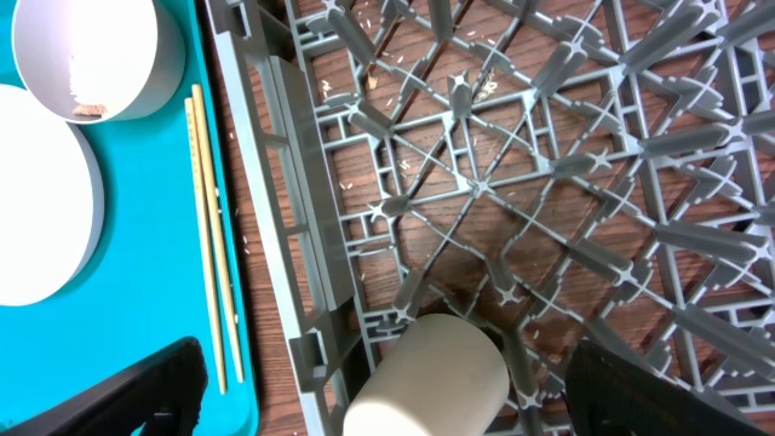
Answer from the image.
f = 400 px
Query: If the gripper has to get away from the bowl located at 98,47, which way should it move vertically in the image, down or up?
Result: down
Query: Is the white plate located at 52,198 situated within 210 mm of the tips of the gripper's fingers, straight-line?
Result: no
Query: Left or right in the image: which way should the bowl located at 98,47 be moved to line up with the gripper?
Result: right
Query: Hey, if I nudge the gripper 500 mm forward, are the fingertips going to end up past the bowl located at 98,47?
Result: yes
